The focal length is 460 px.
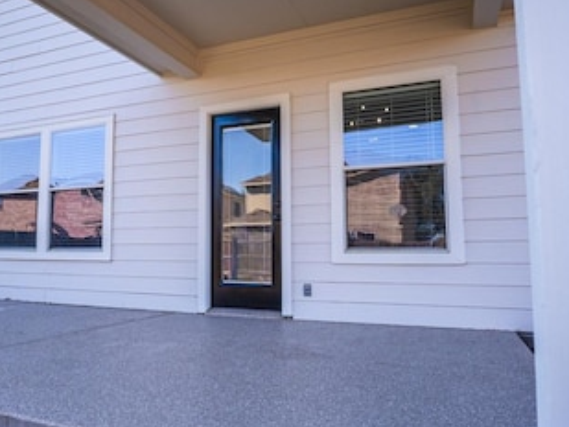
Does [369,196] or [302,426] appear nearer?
[302,426]

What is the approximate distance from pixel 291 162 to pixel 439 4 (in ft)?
5.52

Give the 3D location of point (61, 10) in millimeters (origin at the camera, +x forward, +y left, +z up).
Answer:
(3191, 1672, 1519)

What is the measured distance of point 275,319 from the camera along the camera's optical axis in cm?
388

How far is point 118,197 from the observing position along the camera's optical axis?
4553mm

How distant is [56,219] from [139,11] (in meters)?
2.57

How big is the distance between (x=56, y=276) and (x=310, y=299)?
2816mm

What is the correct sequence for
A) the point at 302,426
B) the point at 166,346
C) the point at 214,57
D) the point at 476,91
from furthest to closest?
1. the point at 214,57
2. the point at 476,91
3. the point at 166,346
4. the point at 302,426

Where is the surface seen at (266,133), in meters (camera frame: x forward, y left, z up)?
(4.22, 0.20, 0.75)

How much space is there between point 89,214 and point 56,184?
1.90 ft

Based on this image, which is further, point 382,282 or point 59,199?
point 59,199

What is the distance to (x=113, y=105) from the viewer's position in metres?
4.65

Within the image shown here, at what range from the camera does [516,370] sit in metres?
2.43

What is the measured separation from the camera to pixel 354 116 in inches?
156

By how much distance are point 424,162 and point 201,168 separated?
1960 millimetres

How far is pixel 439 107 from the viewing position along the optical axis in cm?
376

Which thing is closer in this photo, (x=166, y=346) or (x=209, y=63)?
(x=166, y=346)

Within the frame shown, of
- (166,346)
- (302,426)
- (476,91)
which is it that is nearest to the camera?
(302,426)

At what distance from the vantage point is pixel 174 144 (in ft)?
14.5

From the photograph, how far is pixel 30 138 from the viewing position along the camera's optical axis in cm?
504

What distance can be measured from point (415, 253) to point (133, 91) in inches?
125

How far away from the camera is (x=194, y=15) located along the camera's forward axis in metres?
3.69

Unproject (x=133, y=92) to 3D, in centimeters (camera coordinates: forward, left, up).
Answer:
(460, 161, 127)
